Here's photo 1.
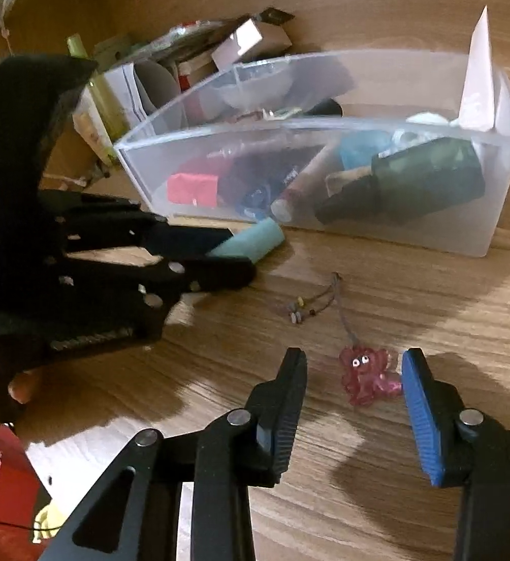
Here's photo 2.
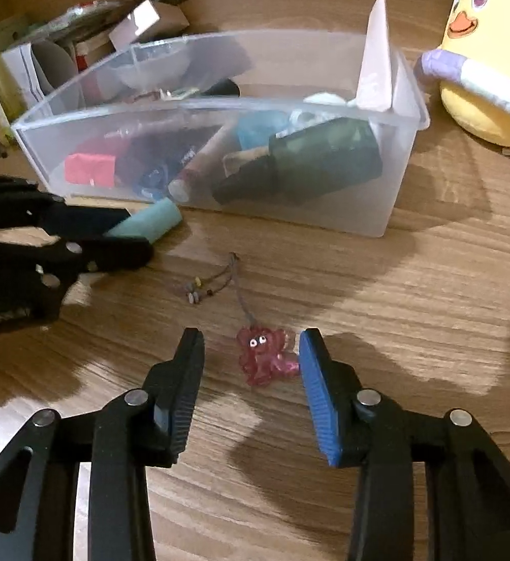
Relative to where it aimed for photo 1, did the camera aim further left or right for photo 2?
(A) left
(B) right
B
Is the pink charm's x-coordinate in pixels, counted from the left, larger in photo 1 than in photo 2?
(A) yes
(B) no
A
